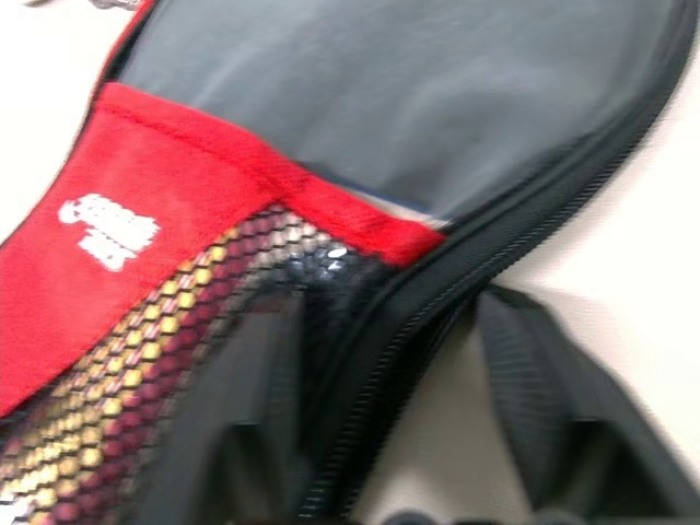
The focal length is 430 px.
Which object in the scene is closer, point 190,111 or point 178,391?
point 178,391

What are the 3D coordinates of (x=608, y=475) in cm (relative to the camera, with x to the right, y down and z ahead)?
(3.8, 3.1, 6.2)

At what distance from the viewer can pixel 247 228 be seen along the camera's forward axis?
106 millimetres

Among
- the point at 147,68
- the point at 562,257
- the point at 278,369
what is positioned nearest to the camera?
the point at 278,369

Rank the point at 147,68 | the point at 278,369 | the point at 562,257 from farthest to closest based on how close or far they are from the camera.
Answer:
the point at 147,68, the point at 562,257, the point at 278,369

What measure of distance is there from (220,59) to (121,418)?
0.109m

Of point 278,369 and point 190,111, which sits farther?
point 190,111

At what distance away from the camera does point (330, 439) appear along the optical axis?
84mm

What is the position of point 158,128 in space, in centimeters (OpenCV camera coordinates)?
(-5.4, -3.9, 12.4)

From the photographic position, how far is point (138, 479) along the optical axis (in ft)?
0.284

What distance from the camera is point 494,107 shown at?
10.6 cm

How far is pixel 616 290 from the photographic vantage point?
9.5 cm

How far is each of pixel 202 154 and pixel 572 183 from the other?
0.092 metres

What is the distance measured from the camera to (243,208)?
0.107m

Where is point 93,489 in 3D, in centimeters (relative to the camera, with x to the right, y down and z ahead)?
(-5.2, 4.7, 8.8)

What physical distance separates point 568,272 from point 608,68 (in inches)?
2.05

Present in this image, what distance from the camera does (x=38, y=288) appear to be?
0.113 metres

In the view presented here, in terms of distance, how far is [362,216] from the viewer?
0.309 ft

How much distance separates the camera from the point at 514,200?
0.094 meters

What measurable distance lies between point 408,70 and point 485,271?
6.4 cm

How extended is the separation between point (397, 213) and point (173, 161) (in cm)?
6.3

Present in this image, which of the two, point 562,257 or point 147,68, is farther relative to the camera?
point 147,68

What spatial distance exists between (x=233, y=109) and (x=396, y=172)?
0.178 feet
